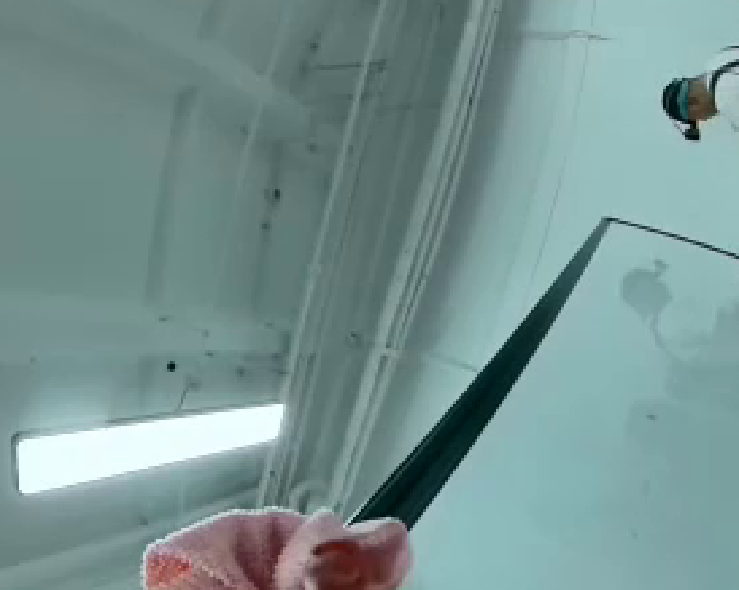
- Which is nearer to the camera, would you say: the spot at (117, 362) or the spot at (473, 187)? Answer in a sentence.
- Measured from the camera, the closer of the spot at (117, 362) and the spot at (473, 187) is the spot at (117, 362).
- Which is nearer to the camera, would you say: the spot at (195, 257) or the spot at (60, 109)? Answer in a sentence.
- Measured from the camera, the closer of the spot at (195, 257) and the spot at (60, 109) is the spot at (60, 109).
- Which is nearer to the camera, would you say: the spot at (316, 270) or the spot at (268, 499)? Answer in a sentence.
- Measured from the camera, the closer of the spot at (316, 270) and the spot at (268, 499) is the spot at (316, 270).
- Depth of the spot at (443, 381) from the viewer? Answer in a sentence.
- From the viewpoint of this photo, the spot at (443, 381) is 2.79 m away.
